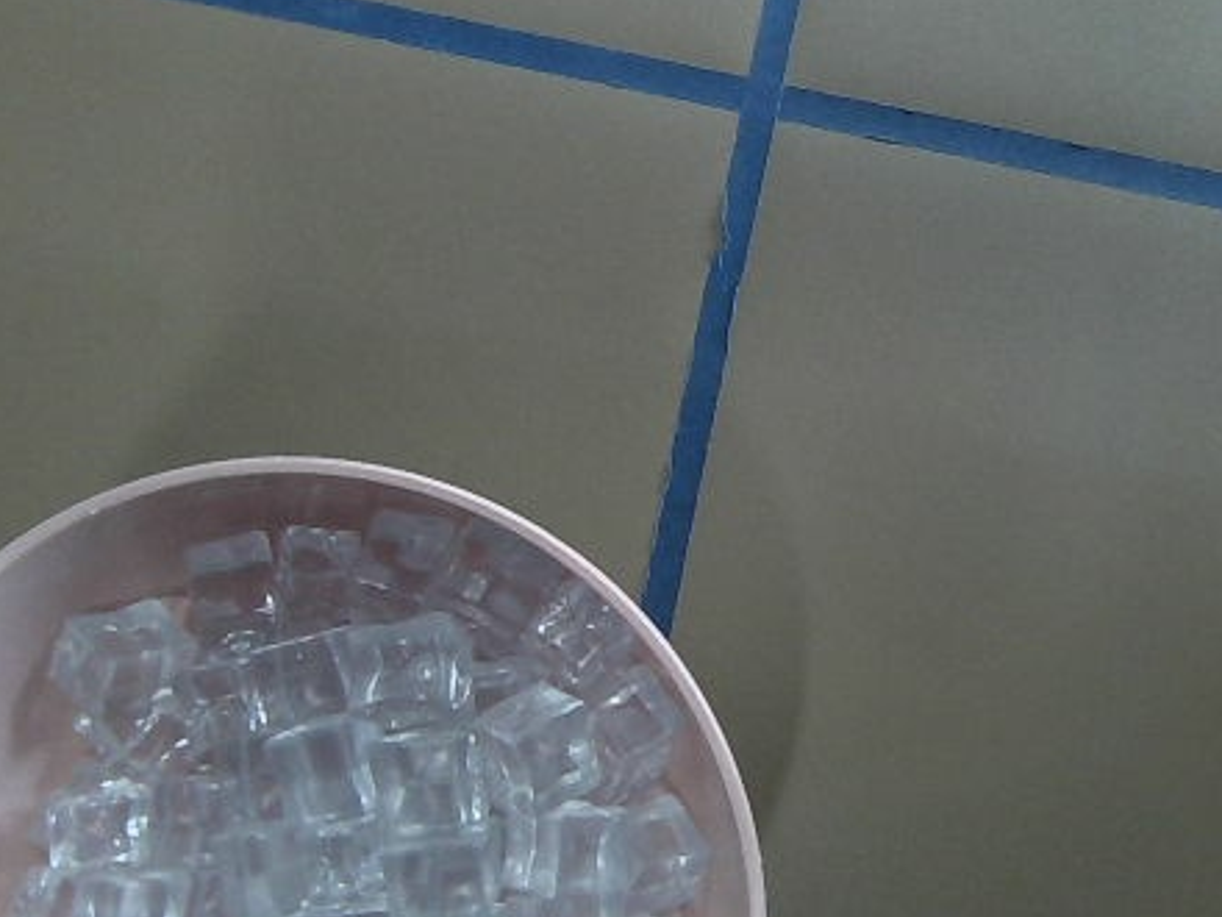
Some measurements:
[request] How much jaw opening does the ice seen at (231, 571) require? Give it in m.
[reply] 0.020 metres
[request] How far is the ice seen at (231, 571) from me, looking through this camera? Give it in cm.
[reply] 31.7 centimetres
